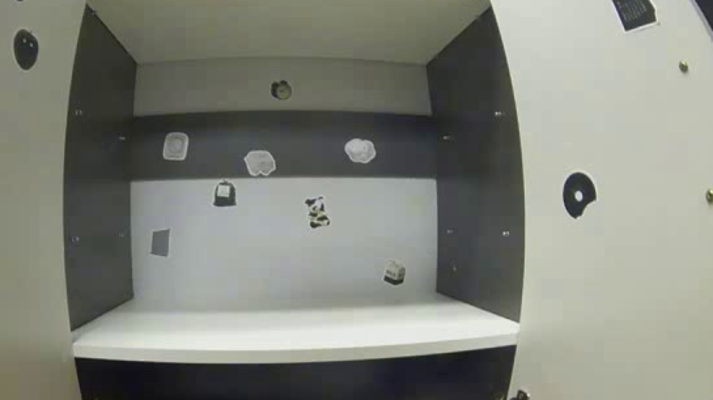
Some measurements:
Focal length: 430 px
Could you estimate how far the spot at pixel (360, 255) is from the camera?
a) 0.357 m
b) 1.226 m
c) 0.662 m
c)
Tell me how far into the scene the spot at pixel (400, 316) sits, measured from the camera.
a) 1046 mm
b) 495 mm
b)
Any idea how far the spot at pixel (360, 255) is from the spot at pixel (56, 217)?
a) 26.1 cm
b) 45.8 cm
b)
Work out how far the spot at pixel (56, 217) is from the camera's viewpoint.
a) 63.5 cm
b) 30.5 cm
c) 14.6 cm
b)
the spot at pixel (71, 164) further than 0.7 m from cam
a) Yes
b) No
b)
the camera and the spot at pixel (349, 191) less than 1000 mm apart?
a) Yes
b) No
a)
